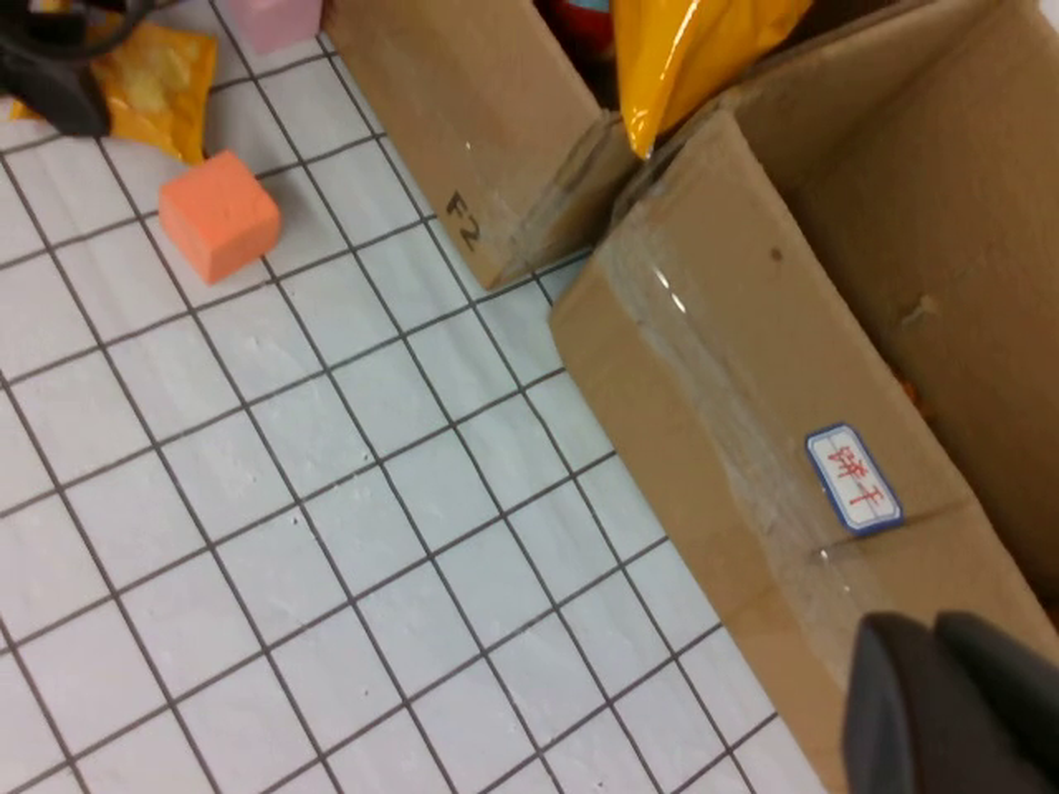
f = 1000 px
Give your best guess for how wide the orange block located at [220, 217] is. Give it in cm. approx. 4 cm
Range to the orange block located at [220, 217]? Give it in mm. approx. 414 mm
